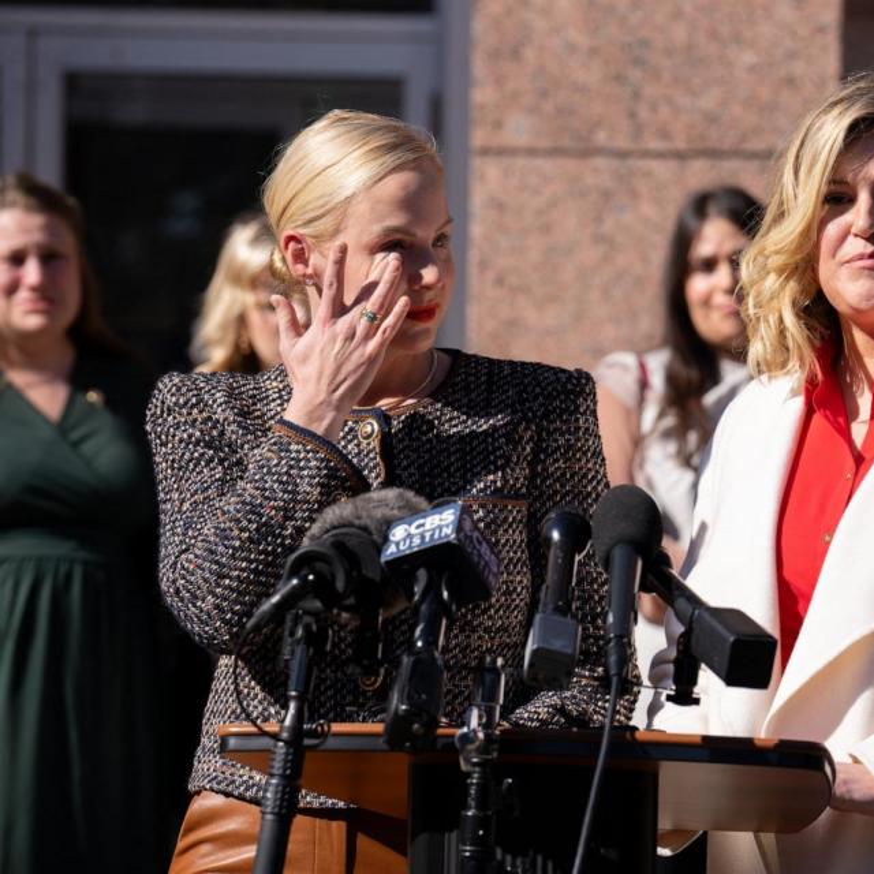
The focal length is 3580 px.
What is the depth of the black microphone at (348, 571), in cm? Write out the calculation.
Edges: (246, 635), (426, 500)
Real span across the view ≈ 28.3 cm
Span in pixels = √((426 − 246)² + (635 − 500)²) = 225 px
Depth = focal length × real span / span in pixels = 3580 × 28.3 / 225 = 450.3 cm
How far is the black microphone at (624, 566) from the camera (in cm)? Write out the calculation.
Edges: (602, 495), (624, 675)
Real span across the view ≈ 22.7 cm
Span in pixels = √((624 − 602)² + (675 − 495)²) = 181 px
Depth = focal length × real span / span in pixels = 3580 × 22.7 / 181 = 449.0 cm
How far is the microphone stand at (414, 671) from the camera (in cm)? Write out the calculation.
Edges: (440, 573), (407, 750)
Real span across the view ≈ 21.6 cm
Span in pixels = √((440 − 407)² + (750 − 573)²) = 180 px
Depth = focal length × real span / span in pixels = 3580 × 21.6 / 180 = 429.6 cm
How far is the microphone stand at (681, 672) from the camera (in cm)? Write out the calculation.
Edges: (684, 629), (683, 705)
Real span across the view ≈ 9.8 cm
Span in pixels = √((684 − 683)² + (705 − 629)²) = 76 px
Depth = focal length × real span / span in pixels = 3580 × 9.8 / 76 = 461.6 cm
